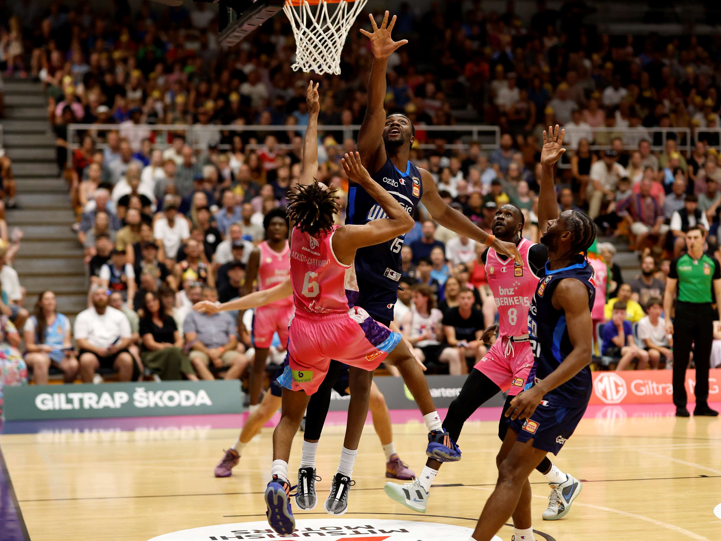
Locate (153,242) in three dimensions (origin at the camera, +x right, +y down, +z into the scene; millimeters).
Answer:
(-3099, -423, 13712)

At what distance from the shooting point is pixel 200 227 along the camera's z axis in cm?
1430

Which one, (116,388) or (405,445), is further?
(116,388)

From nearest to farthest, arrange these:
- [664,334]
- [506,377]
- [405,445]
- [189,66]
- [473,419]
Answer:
[506,377] < [405,445] < [473,419] < [664,334] < [189,66]

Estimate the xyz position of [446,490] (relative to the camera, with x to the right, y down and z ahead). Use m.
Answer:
(0.66, 1.67, 6.96)

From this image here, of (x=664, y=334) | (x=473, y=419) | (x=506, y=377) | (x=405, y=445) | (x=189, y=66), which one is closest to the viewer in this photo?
(x=506, y=377)

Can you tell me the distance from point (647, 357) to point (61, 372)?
8017mm

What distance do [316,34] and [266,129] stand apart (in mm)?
8735

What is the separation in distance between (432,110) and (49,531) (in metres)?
14.1

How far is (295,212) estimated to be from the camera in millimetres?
5324

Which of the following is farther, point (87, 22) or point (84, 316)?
point (87, 22)

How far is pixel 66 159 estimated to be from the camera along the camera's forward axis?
16.3 m

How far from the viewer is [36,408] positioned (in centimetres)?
1112

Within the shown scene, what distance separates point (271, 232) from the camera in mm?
9750

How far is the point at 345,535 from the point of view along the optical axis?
5574mm

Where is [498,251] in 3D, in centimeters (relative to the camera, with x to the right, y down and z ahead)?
(96, -13, 635)

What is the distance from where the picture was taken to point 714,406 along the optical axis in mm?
12021

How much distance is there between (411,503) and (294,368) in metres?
1.26

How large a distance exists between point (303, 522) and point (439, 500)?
44.2 inches

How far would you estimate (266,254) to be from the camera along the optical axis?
9954 mm

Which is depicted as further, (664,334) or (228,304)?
(664,334)

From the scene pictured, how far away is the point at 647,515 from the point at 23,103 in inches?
595

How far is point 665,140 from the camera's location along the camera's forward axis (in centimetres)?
1831
